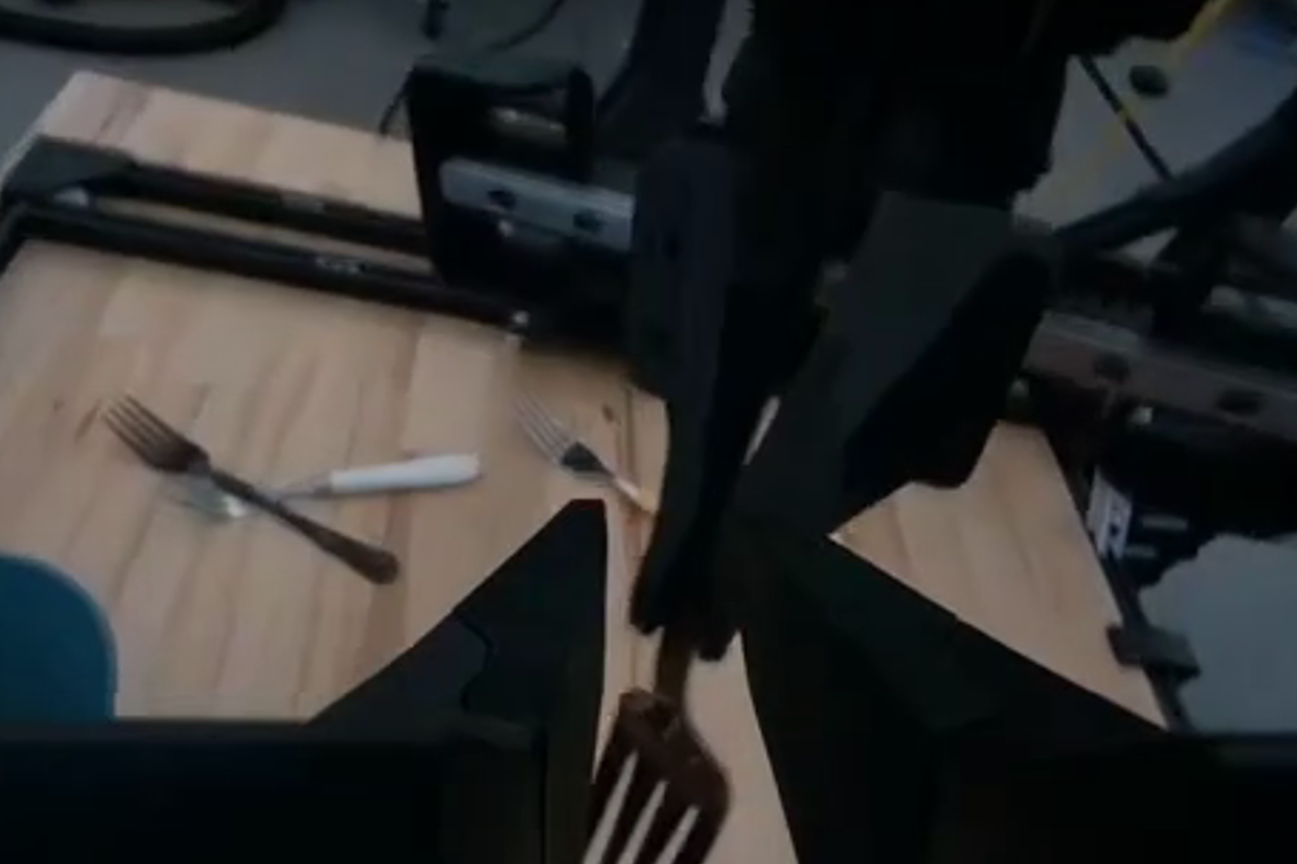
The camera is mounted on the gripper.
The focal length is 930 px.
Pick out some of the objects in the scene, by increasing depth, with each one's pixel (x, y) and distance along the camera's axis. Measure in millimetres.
- white handled utensil: [457, 469], 533 mm
- silver fork: [537, 423], 576 mm

